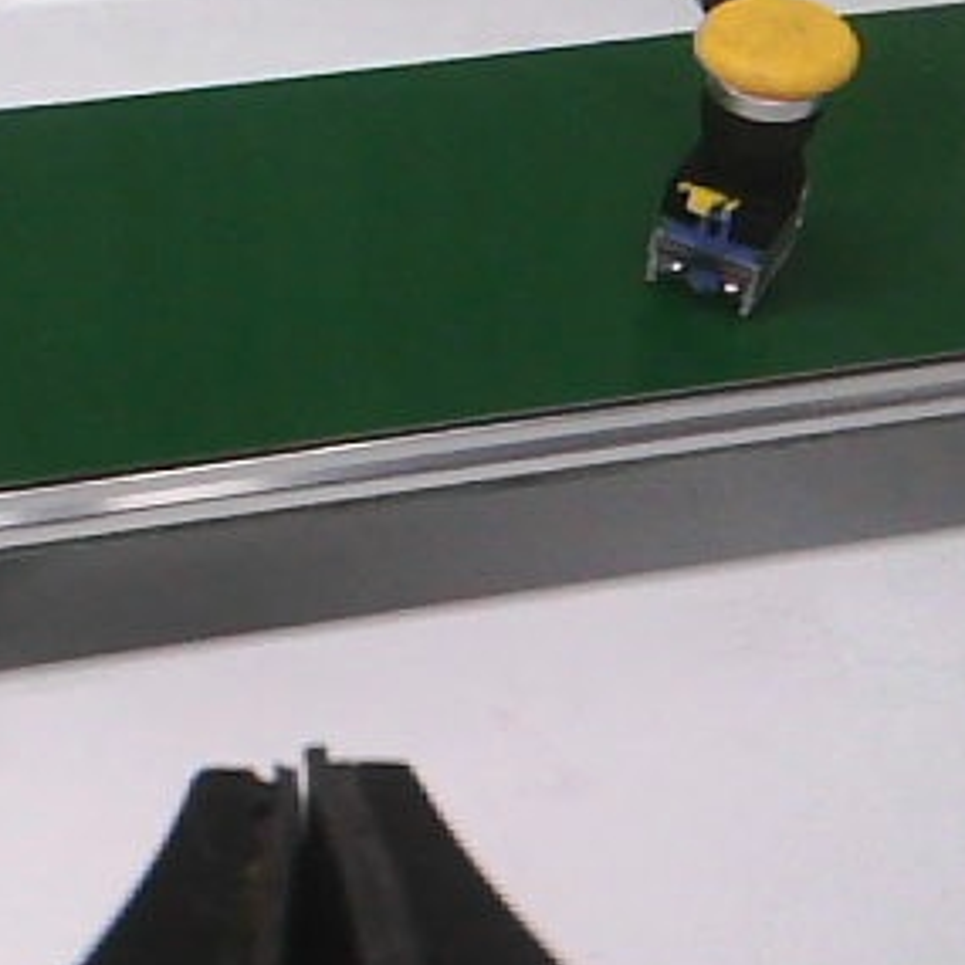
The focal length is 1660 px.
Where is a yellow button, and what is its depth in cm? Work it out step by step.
Location: (777, 45)
Edge pixels: (695, 47), (858, 47)
Span in the image = 858 − 695 = 163 px
Actual span ≈ 3.6 cm
Depth = focal length × actual span / span in the image = 1660 × 3.6 / 163 = 36.7 cm
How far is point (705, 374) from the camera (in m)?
0.42
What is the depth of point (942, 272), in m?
0.44
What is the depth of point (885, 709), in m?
0.44
